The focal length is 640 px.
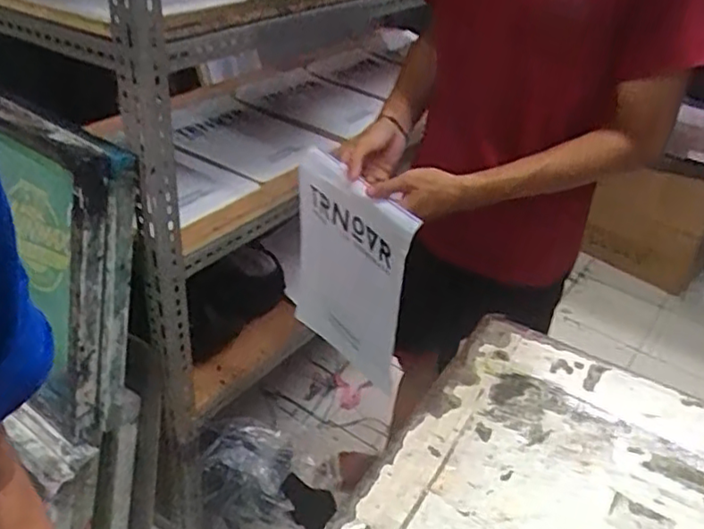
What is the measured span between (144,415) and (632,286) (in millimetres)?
1724

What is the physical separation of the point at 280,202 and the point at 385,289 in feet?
1.163

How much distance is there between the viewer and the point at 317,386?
1.779 m

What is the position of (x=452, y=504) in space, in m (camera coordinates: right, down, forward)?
(0.101, 0.242, 0.648)

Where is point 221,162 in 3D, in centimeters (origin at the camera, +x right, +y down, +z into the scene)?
(-25.3, -19.8, 124.2)

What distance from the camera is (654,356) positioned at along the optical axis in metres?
2.026

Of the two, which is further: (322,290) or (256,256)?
(256,256)

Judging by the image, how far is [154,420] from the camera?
3.906 feet

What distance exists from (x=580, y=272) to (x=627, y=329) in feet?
0.975

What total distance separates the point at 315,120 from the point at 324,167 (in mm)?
670

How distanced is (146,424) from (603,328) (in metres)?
1.515

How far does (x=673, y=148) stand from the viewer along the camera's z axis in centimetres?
202.4

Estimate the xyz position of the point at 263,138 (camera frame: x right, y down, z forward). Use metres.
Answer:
(-0.185, -0.261, 1.336)

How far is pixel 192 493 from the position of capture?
134.4cm

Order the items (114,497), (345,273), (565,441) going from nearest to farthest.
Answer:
(565,441) < (345,273) < (114,497)

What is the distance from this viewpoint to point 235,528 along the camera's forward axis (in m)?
1.358

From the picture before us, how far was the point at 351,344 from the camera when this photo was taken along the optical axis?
1.020 metres

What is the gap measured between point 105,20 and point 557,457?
2.505 feet

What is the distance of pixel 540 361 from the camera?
2.702 feet

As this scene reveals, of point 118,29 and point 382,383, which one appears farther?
point 382,383

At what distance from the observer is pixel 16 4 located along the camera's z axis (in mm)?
912

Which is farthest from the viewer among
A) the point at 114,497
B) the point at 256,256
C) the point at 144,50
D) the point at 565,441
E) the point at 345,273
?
the point at 256,256

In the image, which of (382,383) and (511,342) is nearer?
(511,342)
